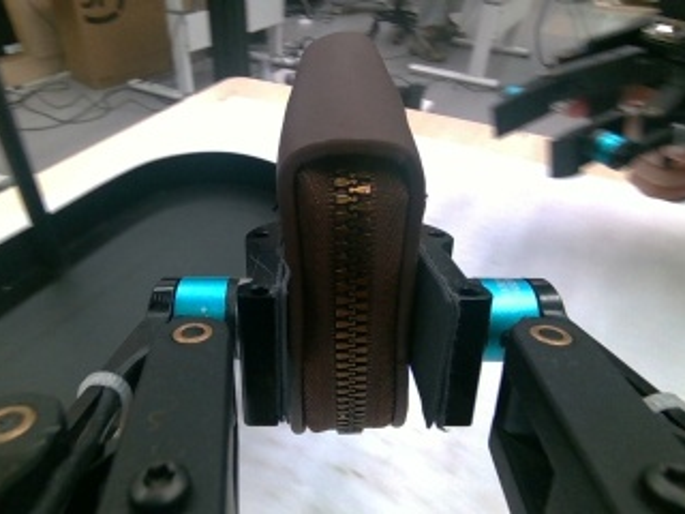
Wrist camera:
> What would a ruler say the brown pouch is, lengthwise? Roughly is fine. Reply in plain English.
The object referred to as the brown pouch is roughly 4 inches long.
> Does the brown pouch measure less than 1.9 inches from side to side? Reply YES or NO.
YES
